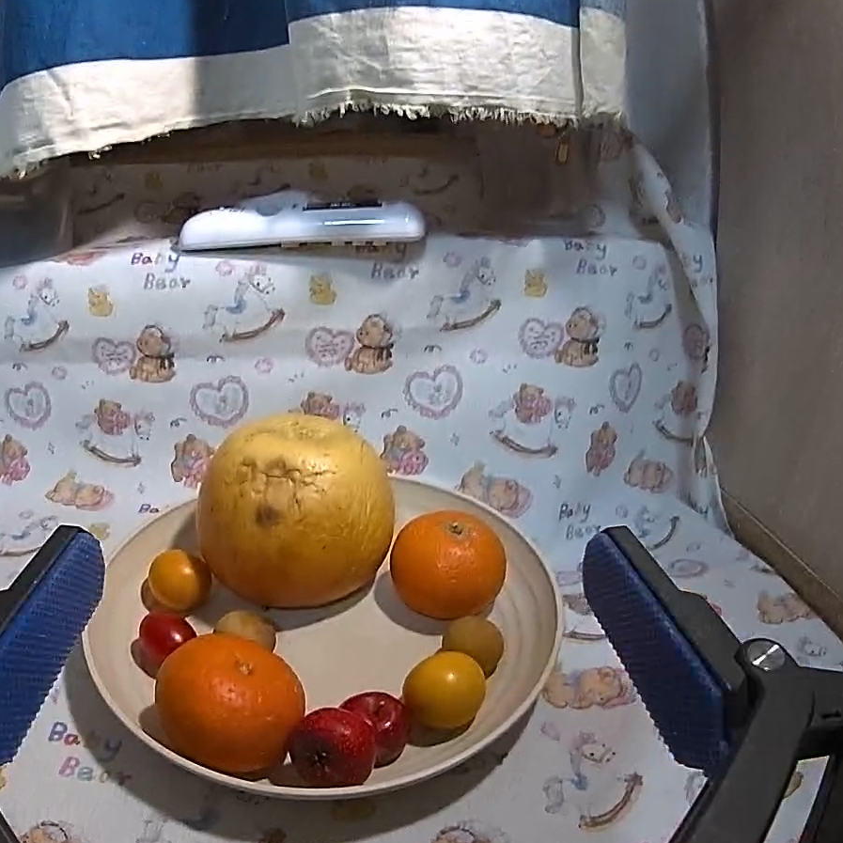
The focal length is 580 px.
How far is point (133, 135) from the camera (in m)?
0.277
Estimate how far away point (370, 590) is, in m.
0.245
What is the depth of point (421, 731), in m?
0.169
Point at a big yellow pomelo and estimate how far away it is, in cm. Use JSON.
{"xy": [294, 514], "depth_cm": 21.1}
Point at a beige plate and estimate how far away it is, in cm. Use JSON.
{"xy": [524, 575], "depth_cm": 23.1}
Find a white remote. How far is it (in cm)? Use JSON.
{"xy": [304, 227], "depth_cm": 31.0}
